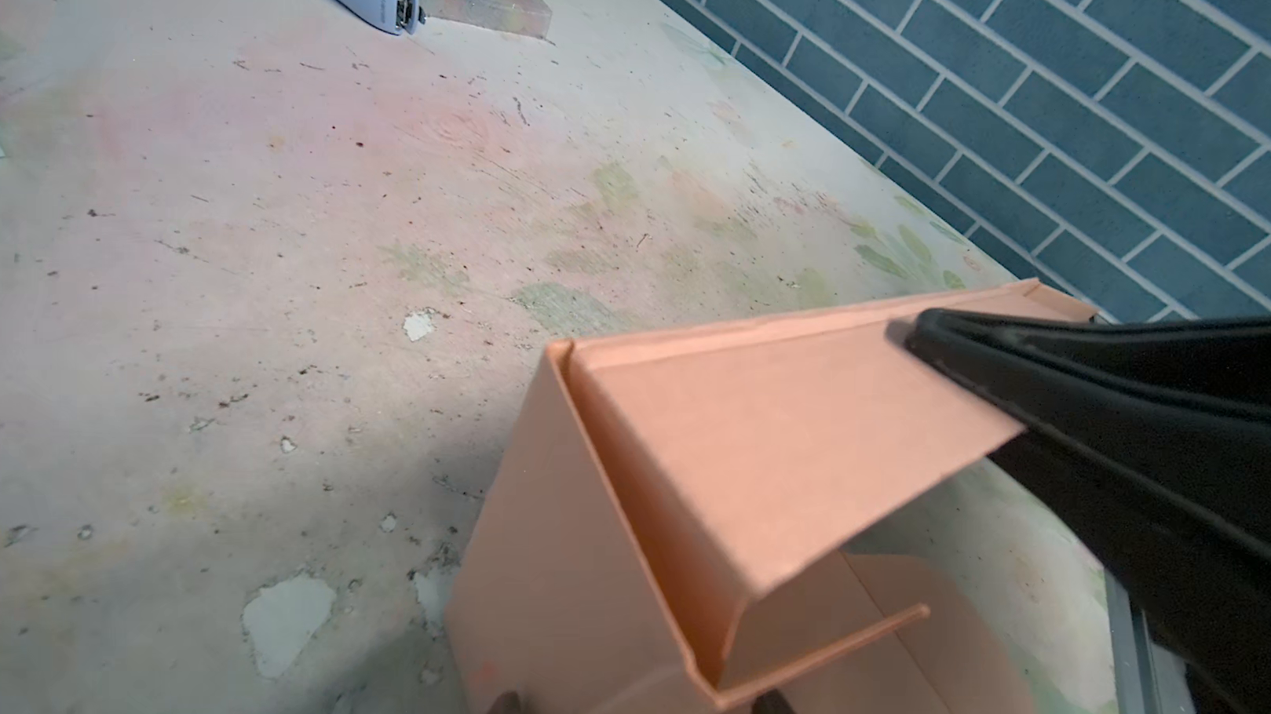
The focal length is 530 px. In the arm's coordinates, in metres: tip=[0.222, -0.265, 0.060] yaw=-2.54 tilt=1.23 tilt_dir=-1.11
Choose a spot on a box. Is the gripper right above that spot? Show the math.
Box: at (615, 482)
Going straight down, the gripper lands at: (630, 713)
Gap right in the image ≈ -0.020 m
Gap up in the image ≈ 0.014 m
Image right, in the arm's axes = (cos(yaw), sin(yaw)) = (cos(-2.54), sin(-2.54)) = (-0.824, -0.566)
Image up, in the arm's axes = (-sin(yaw), cos(yaw)) = (0.566, -0.824)
Move = gap right × image right + gap up × image up = -0.020 × (-0.824, -0.566) + 0.014 × (0.566, -0.824) = (0.024, 0.000) m
New position = tip + move = (0.222, -0.265) + (0.024, 0.000) = (0.246, -0.265) m
Length of the move = √(0.024² + 0.000²) = 0.024 m
Lined up (within 0.02 m)? 0.024 ≥ 0.02, so no
